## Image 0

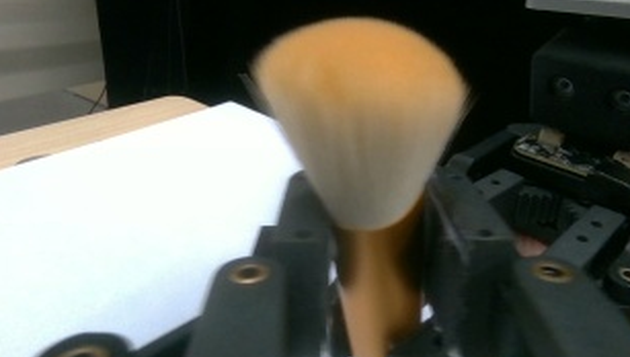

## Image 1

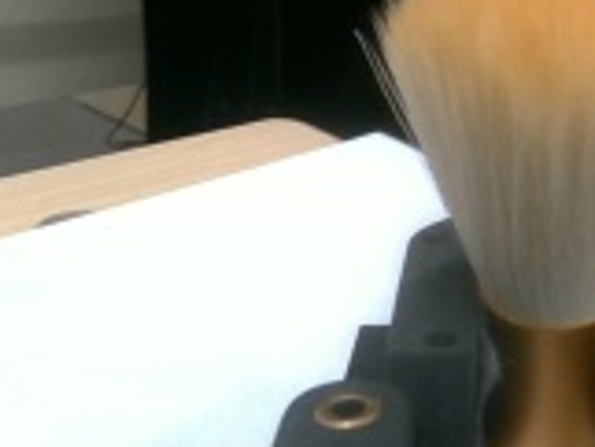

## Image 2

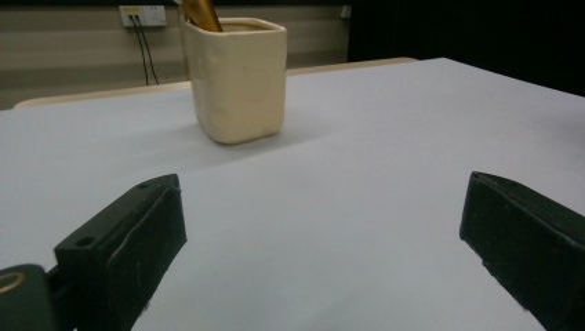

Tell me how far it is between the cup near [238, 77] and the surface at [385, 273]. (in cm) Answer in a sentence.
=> A string stretched from the cup near [238, 77] to the surface at [385, 273] would measure 19.9 centimetres.
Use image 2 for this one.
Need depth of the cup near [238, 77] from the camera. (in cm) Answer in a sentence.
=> From the lens, the cup near [238, 77] is about 26.8 centimetres away.
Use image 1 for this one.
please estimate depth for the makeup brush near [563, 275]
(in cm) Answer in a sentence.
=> The estimated depth of the makeup brush near [563, 275] from the camera is 7.7 centimetres.
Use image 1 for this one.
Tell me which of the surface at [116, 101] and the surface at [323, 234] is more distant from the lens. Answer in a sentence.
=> Seen from the camera, of the surface at [116, 101] and the surface at [323, 234] the further one is the surface at [116, 101].
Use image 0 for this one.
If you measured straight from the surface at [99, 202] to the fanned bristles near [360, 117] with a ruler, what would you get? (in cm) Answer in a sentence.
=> The actual distance between the surface at [99, 202] and the fanned bristles near [360, 117] is close to 36.0 centimetres.
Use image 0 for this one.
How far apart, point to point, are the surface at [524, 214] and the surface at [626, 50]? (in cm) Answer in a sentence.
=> The distance separating the surface at [524, 214] and the surface at [626, 50] is roughly 6.5 centimetres.
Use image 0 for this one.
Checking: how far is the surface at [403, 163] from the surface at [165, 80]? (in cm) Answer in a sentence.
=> The segment joining the surface at [403, 163] and the surface at [165, 80] has a length of 153.3 centimetres.
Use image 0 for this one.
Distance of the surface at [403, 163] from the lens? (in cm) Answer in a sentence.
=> The camera sees the surface at [403, 163] at a depth of 7.3 centimetres.
